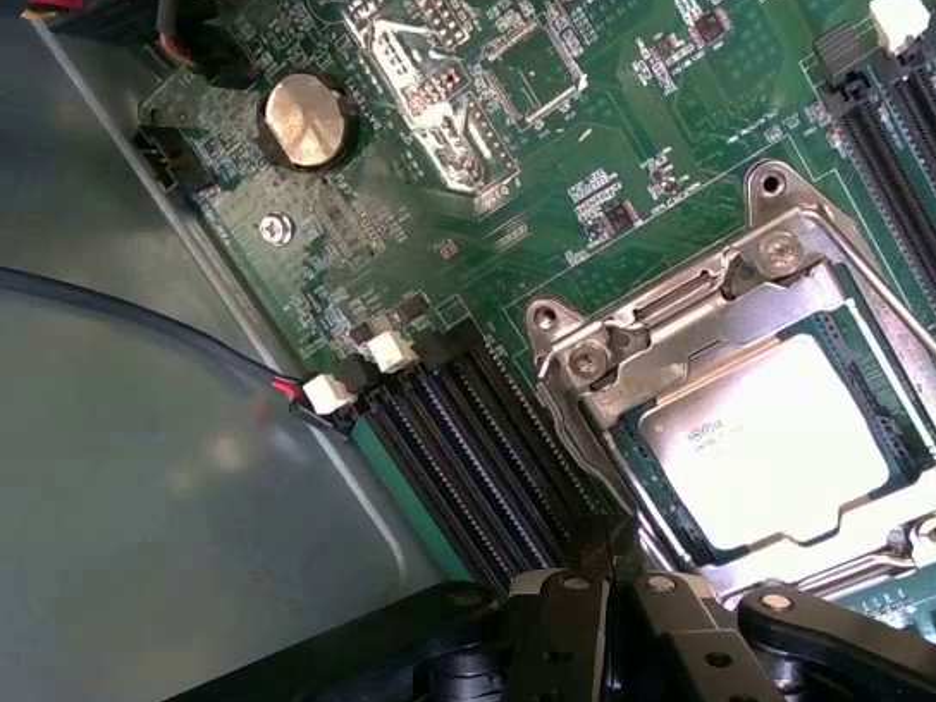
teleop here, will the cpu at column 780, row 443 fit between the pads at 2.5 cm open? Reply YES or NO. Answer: NO
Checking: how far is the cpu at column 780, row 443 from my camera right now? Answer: about 14.5 cm
